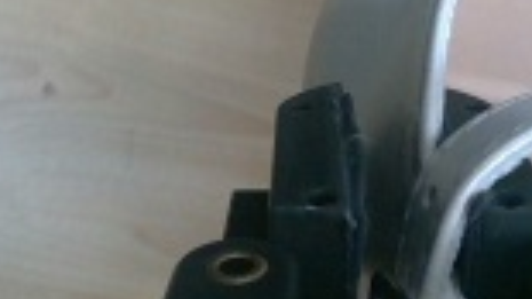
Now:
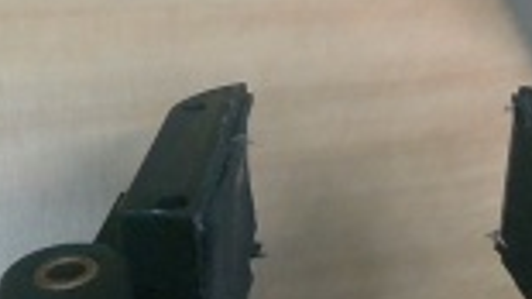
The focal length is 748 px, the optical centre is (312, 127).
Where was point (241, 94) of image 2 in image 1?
on the gripper
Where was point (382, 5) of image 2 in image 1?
out of view
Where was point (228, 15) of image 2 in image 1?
out of view
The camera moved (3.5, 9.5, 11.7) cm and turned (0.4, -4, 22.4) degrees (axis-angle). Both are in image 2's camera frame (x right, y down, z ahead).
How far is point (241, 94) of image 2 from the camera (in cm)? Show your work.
Same point in image 1: it moves with the camera, so can't triangulate
Depth by eye ≈ 9.9 cm
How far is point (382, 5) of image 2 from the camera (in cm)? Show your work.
Same point in image 1: out of view, so can't triangulate
Depth by eye ≈ 15.4 cm
